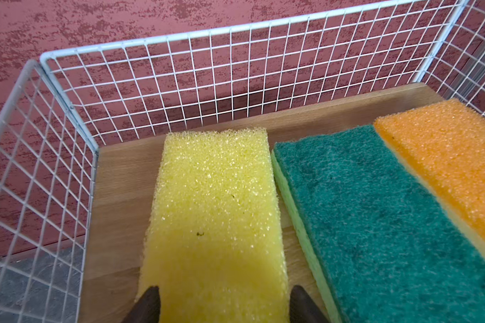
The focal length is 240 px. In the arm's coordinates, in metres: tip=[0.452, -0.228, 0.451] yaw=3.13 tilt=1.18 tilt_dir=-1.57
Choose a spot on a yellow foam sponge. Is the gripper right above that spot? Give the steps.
Yellow foam sponge: pixel (214, 261)
Spot straight below the gripper: (222, 304)
Offset right in the image ≈ -0.003 m
Offset up in the image ≈ 0.016 m
Image right, in the arm's axes = (cos(yaw), sin(yaw)) = (cos(3.13), sin(3.13)) = (-1.000, 0.012)
Image up, in the arm's axes = (-sin(yaw), cos(yaw)) = (-0.012, -1.000)
Move = offset right * image right + offset up * image up = -0.003 * (-1.000, 0.012) + 0.016 * (-0.012, -1.000) = (0.003, -0.016) m
Goal = tip + move = (0.452, -0.228) + (0.003, -0.016) = (0.455, -0.244) m
Length of the move = sqrt(0.003^2 + (-0.016)^2) = 0.016 m
Lined up (within 0.02 m)? 0.016 < 0.02, so yes
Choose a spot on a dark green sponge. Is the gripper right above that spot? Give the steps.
Dark green sponge: pixel (430, 314)
Spot straight below the gripper: (222, 304)
Offset right in the image ≈ 0.083 m
Offset up in the image ≈ -0.004 m
Image right, in the arm's axes = (cos(yaw), sin(yaw)) = (cos(3.13), sin(3.13)) = (-1.000, 0.012)
Image up, in the arm's axes = (-sin(yaw), cos(yaw)) = (-0.012, -1.000)
Move = offset right * image right + offset up * image up = 0.083 * (-1.000, 0.012) + (-0.004) * (-0.012, -1.000) = (-0.083, 0.005) m
Goal = tip + move = (0.452, -0.228) + (-0.083, 0.005) = (0.369, -0.223) m
Length of the move = sqrt((-0.083)^2 + 0.005^2) = 0.083 m
Lined up (within 0.02 m)? 0.083 >= 0.02, so no
